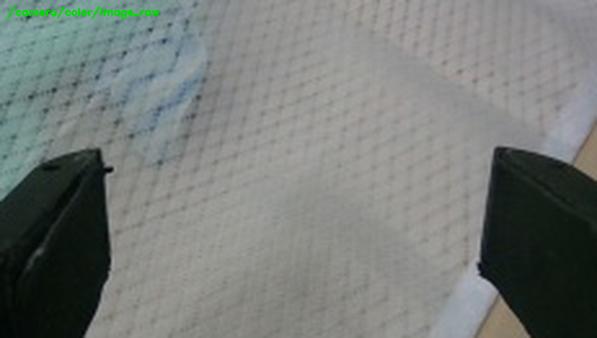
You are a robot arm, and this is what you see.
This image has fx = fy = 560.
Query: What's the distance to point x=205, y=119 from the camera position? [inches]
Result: 8.1
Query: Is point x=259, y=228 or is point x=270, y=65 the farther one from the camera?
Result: point x=270, y=65
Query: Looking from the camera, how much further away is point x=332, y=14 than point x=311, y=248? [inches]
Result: 2.3
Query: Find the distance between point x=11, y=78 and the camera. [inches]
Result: 7.5
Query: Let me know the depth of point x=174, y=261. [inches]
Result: 7.0
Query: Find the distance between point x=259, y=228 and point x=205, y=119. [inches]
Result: 1.9
